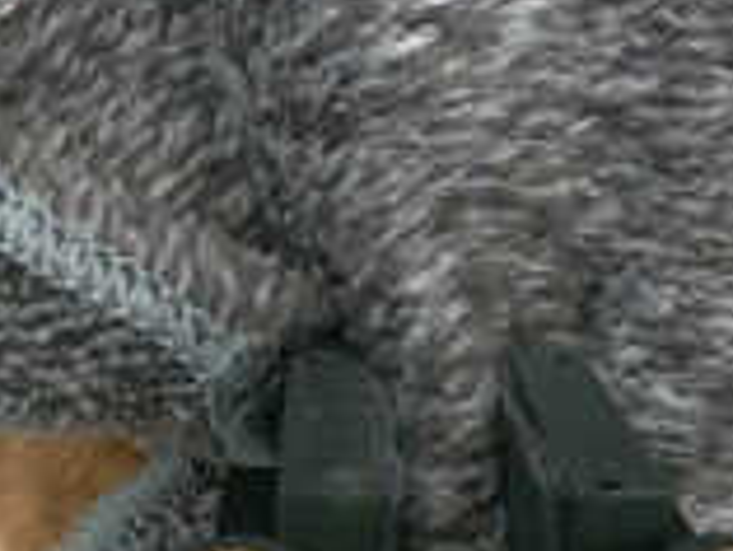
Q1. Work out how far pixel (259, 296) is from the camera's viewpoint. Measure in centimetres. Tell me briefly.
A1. From the viewpoint of this photo, pixel (259, 296) is 10.6 cm away.

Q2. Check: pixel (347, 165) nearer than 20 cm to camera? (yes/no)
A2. yes

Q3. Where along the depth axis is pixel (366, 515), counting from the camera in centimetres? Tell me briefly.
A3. In camera coordinates, pixel (366, 515) has a depth of 7.6 cm.

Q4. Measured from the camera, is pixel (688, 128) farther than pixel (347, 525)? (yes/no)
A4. yes

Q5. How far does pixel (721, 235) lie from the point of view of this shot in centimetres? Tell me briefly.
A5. The estimated depth of pixel (721, 235) from the camera is 11.5 cm.

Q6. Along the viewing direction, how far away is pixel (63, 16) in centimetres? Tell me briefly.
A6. In this image, the depth of pixel (63, 16) is roughly 9.8 cm.

